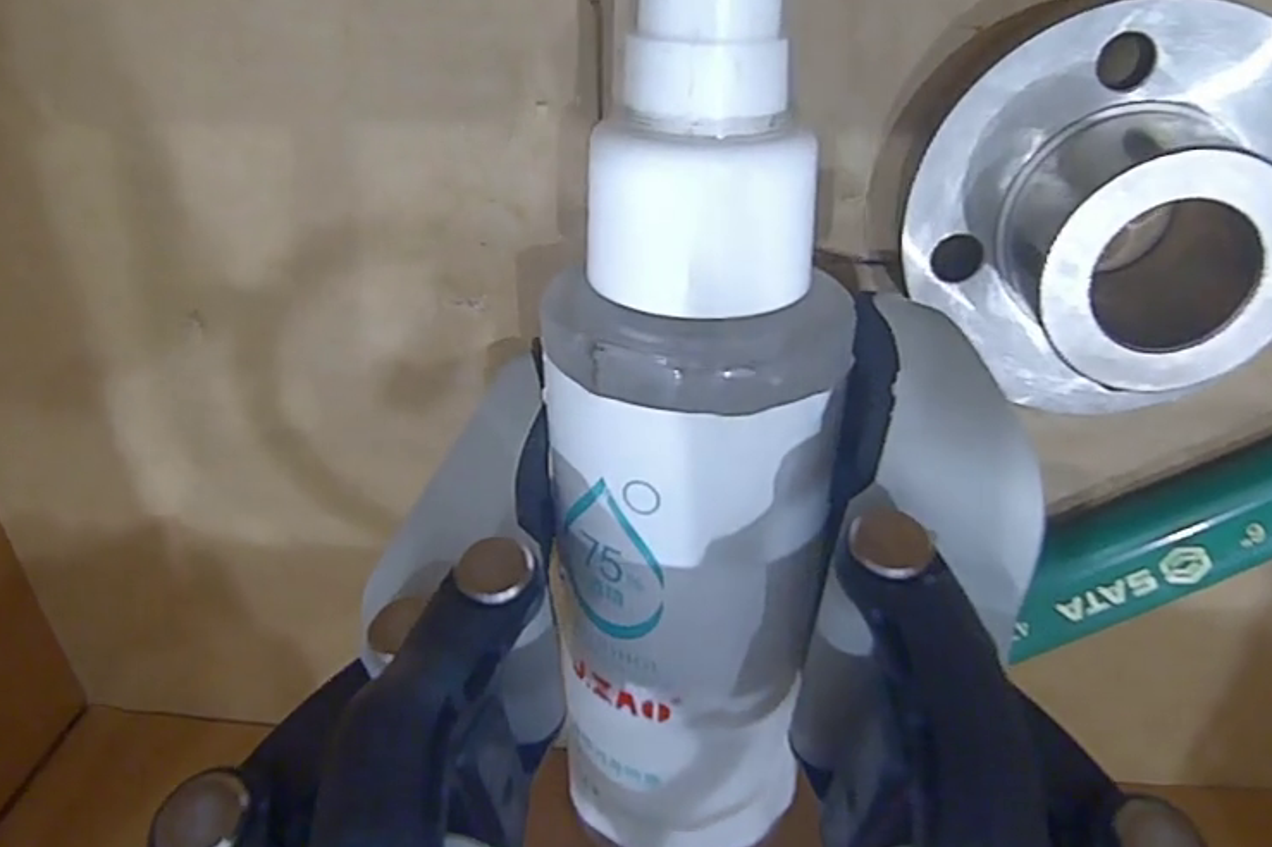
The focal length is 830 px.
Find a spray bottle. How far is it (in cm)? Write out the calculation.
Pixel: (694, 345)
Endpoints: (544, 347), (851, 347)
Apparent size = 851 - 544 = 307 px
Actual size ≈ 3.6 cm
Depth = focal length × actual size / apparent size = 830 × 3.6 / 307 = 9.7 cm
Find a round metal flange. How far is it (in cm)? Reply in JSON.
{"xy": [1129, 200], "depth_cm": 9.3}
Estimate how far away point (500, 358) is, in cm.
12.6
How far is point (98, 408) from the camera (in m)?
0.13
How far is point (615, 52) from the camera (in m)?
0.10
